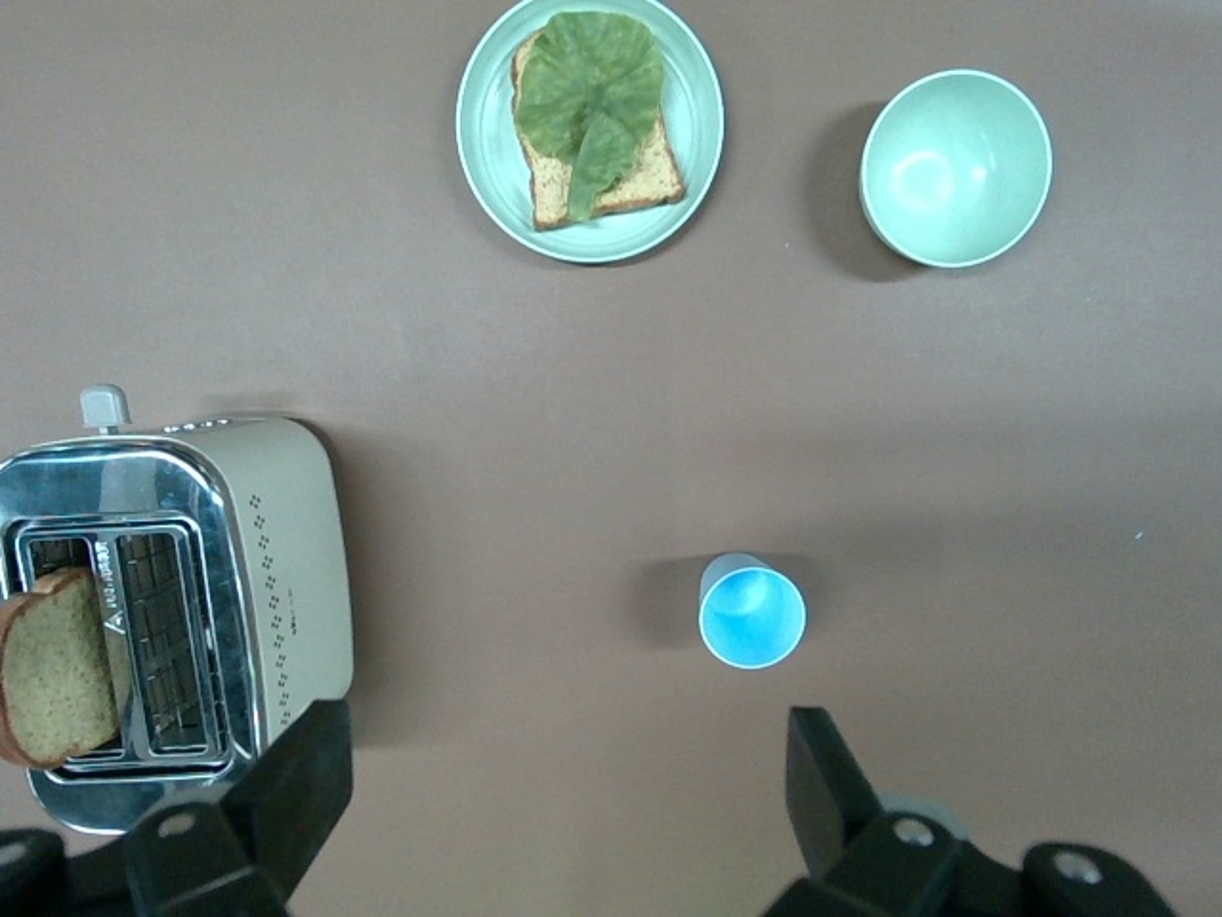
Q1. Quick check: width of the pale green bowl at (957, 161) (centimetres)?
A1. Best guess: 13.2 centimetres.

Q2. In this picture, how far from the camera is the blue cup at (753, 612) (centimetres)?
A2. The blue cup at (753, 612) sits about 60.4 centimetres away.

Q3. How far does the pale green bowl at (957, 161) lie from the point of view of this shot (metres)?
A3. 0.557 metres, roughly.

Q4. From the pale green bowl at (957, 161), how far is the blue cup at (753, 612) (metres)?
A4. Roughly 0.383 metres.

